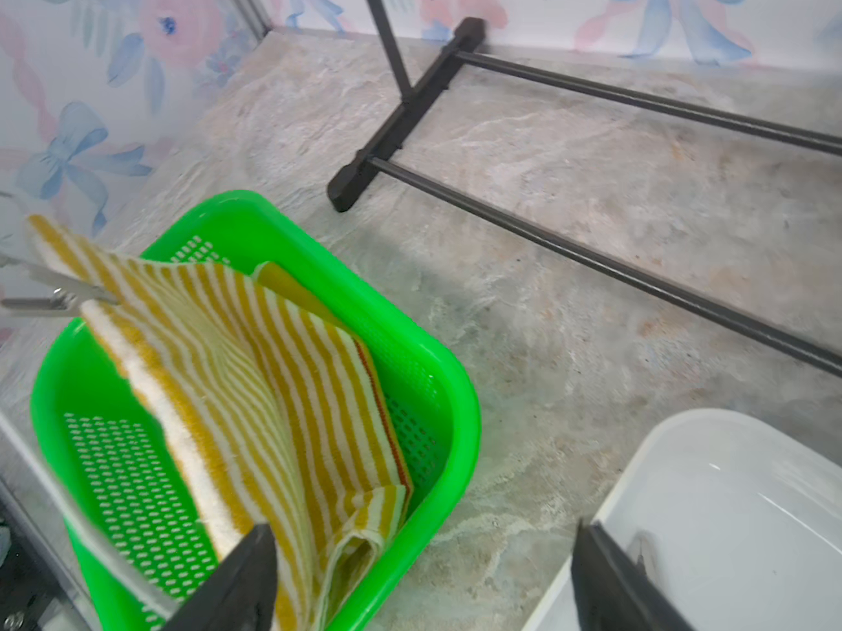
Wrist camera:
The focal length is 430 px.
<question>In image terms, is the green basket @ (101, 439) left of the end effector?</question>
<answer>yes</answer>
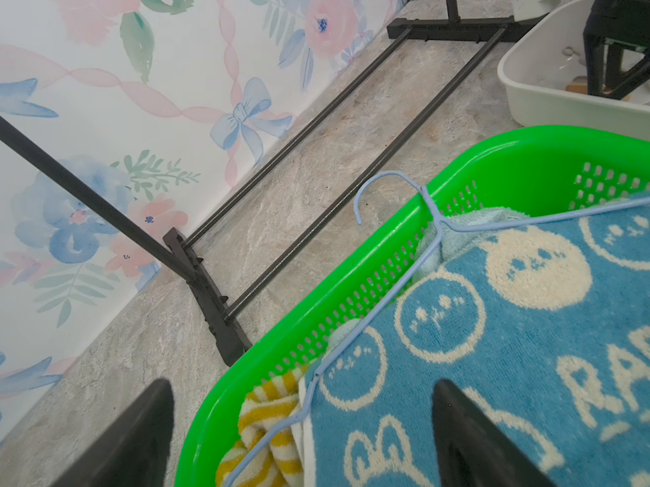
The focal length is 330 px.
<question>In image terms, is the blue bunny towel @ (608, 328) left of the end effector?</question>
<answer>no</answer>
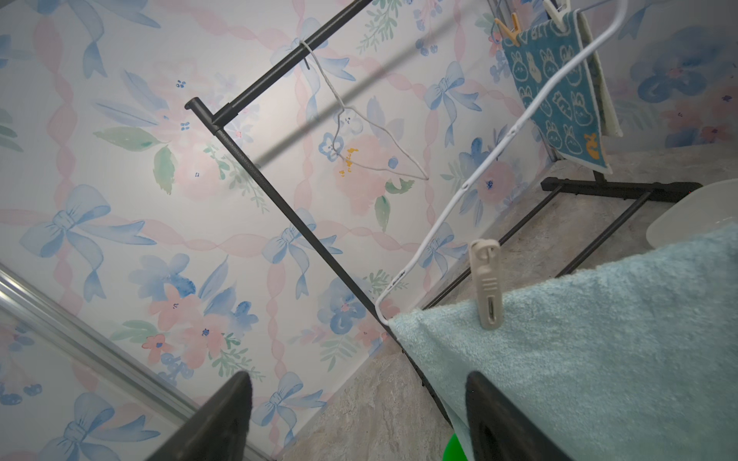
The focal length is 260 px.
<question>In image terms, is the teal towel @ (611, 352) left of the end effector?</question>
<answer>no</answer>
